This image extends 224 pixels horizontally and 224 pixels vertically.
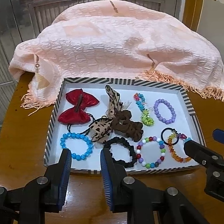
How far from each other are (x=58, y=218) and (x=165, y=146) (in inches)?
10.22

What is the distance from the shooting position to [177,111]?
1.195ft

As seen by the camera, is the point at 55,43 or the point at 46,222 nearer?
the point at 46,222

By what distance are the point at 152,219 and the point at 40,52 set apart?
42.8 cm

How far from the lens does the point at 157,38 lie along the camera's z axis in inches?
16.19

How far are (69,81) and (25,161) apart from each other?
0.225 meters

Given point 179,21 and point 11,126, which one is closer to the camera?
point 11,126

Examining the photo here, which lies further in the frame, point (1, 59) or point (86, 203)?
point (1, 59)

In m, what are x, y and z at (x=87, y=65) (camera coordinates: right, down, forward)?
(-0.069, -0.136, 0.402)

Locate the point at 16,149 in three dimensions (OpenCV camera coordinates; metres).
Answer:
(-0.208, 0.084, 0.260)

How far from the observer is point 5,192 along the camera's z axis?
55mm

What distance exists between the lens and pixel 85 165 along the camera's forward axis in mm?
258

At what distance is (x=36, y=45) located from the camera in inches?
13.02

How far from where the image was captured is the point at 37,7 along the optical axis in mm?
449

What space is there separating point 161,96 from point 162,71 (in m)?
0.103

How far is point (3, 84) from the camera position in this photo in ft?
2.311

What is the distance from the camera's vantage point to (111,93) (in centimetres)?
32.1
